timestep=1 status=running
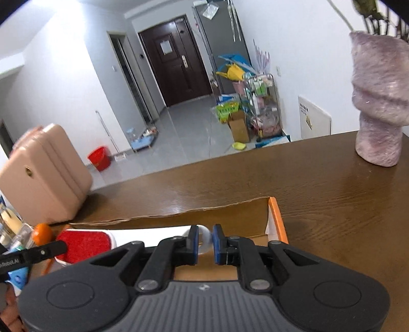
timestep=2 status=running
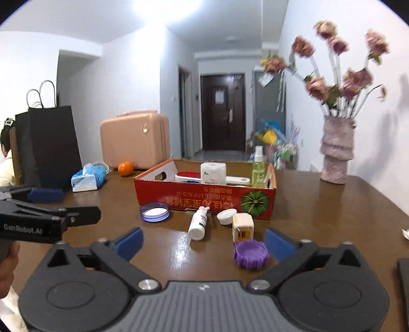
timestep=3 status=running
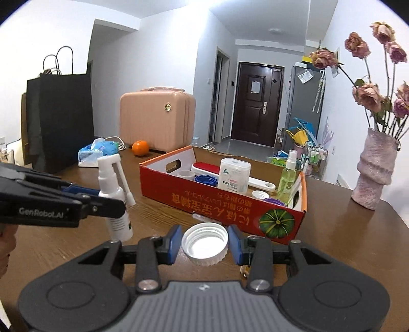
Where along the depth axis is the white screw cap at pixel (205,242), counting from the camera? 13.9 centimetres
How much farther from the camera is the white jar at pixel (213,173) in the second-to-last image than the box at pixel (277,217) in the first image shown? 30.9 centimetres
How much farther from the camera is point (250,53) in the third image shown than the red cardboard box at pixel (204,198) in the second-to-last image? 341.9 centimetres
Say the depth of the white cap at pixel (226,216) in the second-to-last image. 35.7 centimetres
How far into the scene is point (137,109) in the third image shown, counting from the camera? 65.7 centimetres
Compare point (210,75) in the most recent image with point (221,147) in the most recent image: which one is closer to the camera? point (210,75) in the most recent image
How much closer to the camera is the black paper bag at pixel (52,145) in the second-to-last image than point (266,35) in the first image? 68.9 centimetres
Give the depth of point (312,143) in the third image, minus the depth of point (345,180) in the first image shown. 176.1 centimetres
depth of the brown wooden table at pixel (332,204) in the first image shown 22.9 centimetres
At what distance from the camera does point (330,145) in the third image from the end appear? 32.8 centimetres
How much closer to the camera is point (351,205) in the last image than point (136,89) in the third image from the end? 261.1 centimetres
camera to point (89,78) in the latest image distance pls 52.9 centimetres
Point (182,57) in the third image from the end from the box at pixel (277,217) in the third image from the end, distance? 446.5 centimetres
